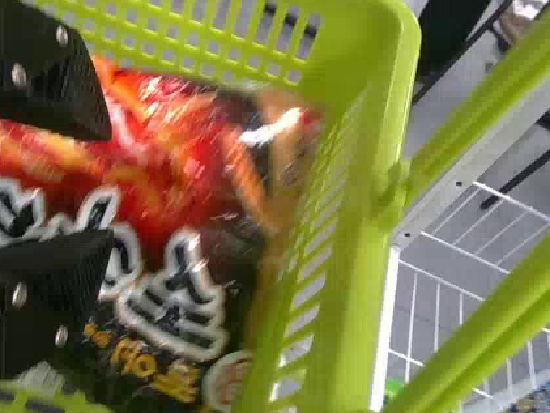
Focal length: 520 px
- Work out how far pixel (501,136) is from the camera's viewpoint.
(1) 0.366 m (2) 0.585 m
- (1) 0.366 m
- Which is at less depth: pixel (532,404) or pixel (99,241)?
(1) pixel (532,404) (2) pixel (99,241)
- (2) pixel (99,241)
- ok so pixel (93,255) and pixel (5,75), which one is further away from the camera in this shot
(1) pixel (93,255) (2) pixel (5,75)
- (1) pixel (93,255)
